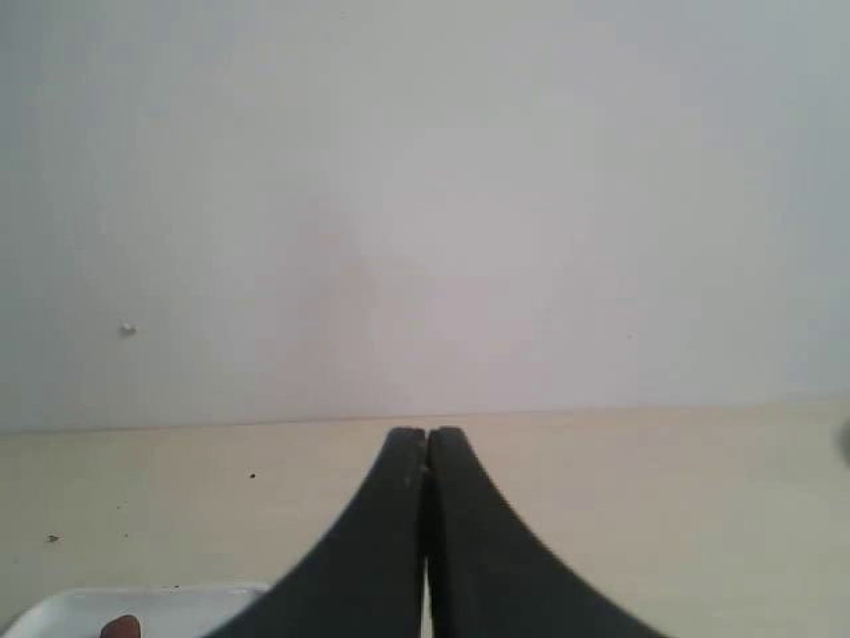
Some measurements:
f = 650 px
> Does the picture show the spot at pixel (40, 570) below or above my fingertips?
below
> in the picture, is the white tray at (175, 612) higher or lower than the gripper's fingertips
lower
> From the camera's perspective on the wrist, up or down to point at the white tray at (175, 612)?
down
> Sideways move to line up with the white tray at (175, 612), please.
171 mm left
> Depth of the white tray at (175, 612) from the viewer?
approx. 462 mm
